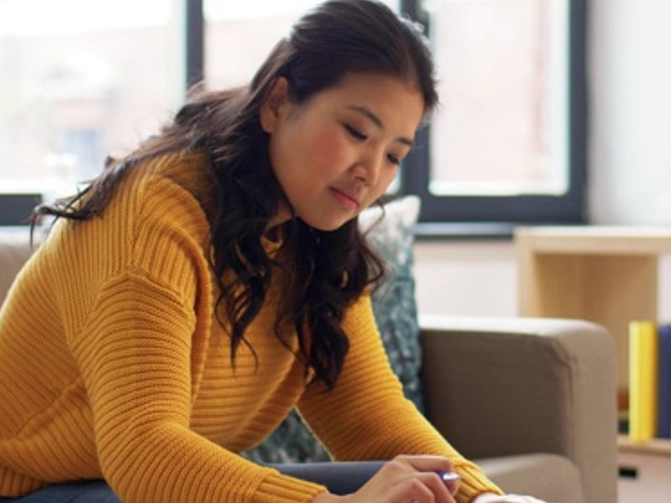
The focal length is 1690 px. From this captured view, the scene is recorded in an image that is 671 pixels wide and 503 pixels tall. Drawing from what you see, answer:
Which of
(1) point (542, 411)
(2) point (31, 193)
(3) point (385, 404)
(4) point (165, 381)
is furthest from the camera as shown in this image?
(2) point (31, 193)

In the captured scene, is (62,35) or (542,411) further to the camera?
(62,35)

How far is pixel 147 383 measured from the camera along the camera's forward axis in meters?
1.63

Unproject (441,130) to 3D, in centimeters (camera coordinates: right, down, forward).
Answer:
(27, -30, 425)

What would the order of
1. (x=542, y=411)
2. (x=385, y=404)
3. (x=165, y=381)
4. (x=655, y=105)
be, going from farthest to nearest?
(x=655, y=105) > (x=542, y=411) > (x=385, y=404) > (x=165, y=381)

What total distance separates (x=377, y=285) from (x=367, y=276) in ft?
0.18

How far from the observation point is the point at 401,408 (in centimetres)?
202

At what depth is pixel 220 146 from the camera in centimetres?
184

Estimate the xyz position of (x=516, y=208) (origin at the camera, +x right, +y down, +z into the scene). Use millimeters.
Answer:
(460, -110, 4280)

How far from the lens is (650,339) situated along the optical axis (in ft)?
10.7

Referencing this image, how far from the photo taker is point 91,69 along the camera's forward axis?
3.83 m

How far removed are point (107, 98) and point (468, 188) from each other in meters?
0.98

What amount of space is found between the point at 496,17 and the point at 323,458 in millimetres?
1913

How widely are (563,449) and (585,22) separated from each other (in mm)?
1956

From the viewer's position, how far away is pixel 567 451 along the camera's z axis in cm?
261

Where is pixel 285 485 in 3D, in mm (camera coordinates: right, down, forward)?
(-46, 219, 1573)

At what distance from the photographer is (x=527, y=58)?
4.36 m

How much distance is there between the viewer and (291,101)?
5.97 feet

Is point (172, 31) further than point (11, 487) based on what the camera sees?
Yes

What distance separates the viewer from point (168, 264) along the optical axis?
5.55ft

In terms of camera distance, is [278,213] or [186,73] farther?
[186,73]

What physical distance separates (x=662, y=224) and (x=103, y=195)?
103 inches

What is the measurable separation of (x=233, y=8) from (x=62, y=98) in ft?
1.55
